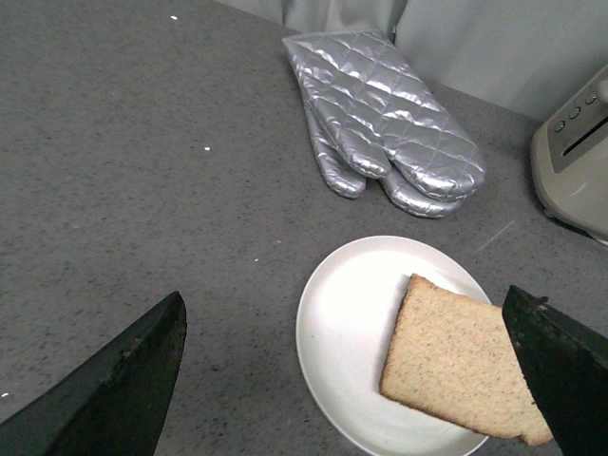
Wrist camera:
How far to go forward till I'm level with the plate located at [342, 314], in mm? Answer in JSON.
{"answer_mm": 169}

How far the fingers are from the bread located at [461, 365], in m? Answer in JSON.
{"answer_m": 0.252}

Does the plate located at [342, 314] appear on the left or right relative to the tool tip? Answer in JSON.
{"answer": "right"}

